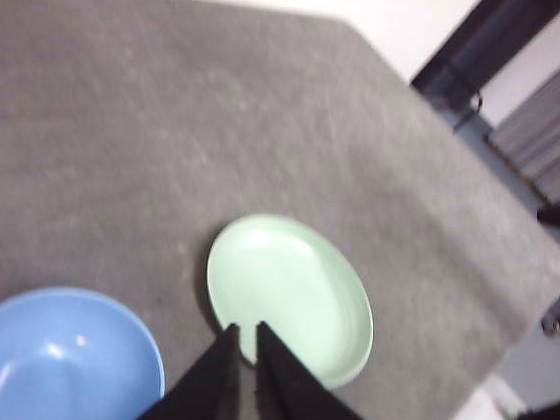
tool-frame up/down offset to the blue bowl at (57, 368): Down by 0.158 meters.
fingertips to the blue bowl along approach axis: 0.189 meters.
distance from camera to the green plate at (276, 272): 0.514 meters.
the blue bowl offset left or right of the gripper: Left by 0.151 meters.
